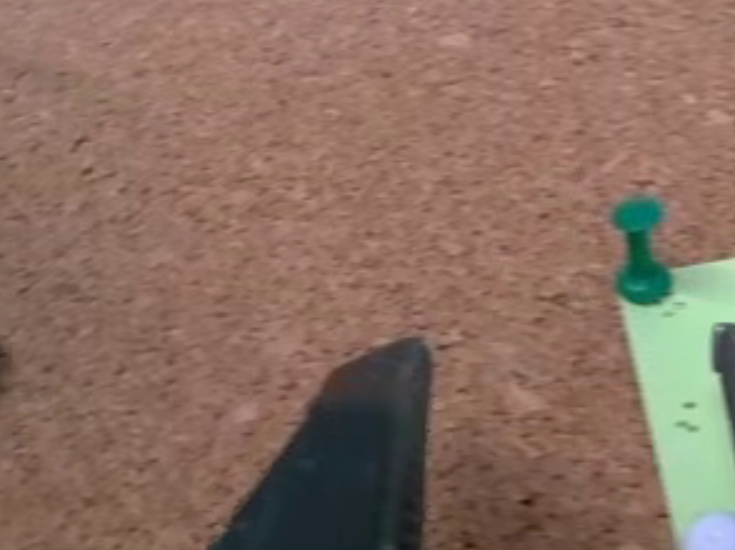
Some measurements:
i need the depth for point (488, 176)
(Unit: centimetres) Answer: Its depth is about 15 centimetres.
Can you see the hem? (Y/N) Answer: N.
